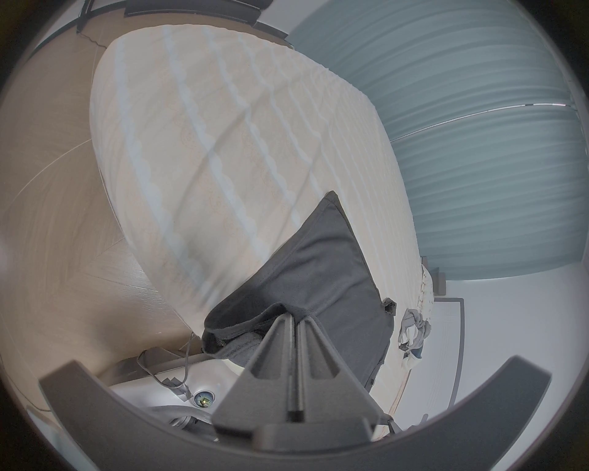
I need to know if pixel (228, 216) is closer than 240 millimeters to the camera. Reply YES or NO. YES
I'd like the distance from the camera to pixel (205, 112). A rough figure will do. 151 millimeters
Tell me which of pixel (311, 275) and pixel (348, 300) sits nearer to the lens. pixel (311, 275)
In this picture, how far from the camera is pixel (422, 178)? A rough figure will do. 1182 millimeters
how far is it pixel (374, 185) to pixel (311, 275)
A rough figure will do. 452 millimeters
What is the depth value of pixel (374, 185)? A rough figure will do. 520 millimeters
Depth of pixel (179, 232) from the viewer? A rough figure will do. 135 millimeters
